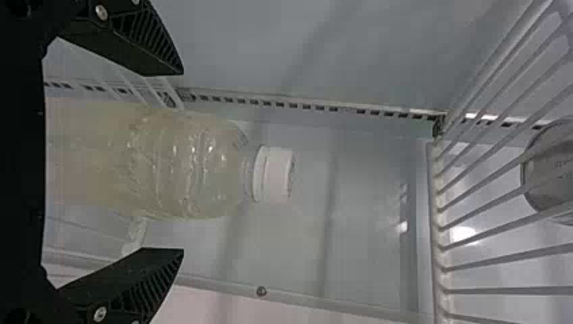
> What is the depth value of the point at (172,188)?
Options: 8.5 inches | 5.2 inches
5.2 inches
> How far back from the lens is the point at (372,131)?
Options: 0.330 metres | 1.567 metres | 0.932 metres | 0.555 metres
0.330 metres
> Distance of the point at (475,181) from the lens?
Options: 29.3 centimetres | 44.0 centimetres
29.3 centimetres
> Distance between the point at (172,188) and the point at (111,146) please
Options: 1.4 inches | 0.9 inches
1.4 inches
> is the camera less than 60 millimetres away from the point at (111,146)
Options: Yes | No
No
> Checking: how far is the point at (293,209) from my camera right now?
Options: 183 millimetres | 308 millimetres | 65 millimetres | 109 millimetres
308 millimetres
